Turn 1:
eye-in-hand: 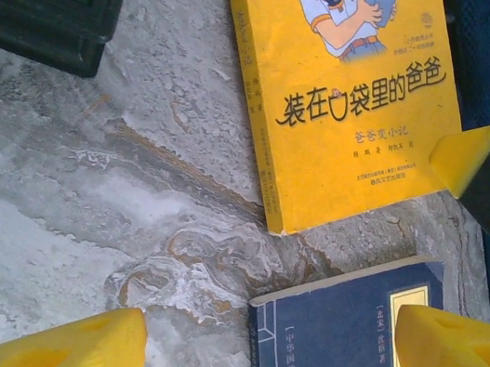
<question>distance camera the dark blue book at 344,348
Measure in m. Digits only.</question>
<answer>0.185</answer>
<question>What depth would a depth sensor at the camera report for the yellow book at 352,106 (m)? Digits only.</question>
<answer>0.186</answer>
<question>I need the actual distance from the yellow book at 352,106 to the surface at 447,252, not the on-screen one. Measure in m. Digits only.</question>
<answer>0.139</answer>
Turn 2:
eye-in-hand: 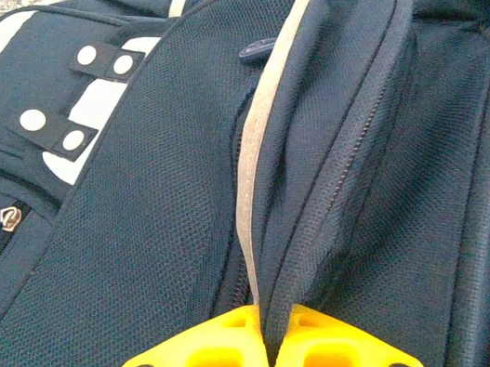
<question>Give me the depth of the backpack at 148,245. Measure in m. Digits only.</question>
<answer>0.124</answer>
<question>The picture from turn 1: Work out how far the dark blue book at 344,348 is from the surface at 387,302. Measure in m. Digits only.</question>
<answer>0.037</answer>
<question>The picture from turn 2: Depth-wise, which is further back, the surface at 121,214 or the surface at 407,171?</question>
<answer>surface at 121,214</answer>
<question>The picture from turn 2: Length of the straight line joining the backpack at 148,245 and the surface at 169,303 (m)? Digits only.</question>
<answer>0.021</answer>
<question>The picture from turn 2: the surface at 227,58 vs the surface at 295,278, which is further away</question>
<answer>surface at 227,58</answer>
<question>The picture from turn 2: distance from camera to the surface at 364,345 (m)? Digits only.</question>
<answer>0.068</answer>
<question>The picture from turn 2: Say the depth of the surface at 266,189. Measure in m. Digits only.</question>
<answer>0.091</answer>
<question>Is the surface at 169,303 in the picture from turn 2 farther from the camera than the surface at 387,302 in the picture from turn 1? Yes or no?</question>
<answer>No.</answer>
